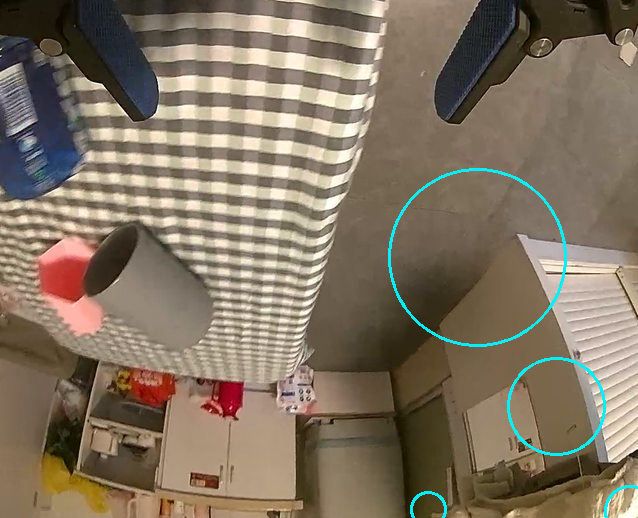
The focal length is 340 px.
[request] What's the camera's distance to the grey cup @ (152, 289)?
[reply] 229 mm.
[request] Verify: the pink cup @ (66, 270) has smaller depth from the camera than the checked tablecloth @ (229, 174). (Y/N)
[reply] N.
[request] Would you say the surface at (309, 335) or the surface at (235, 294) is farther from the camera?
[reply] The surface at (309, 335).
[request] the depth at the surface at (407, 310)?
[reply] 1392 mm.
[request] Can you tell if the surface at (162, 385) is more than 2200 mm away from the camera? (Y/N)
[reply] N.
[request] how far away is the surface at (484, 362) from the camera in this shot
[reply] 1161 mm.
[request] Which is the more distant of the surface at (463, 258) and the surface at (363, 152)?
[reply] The surface at (463, 258).
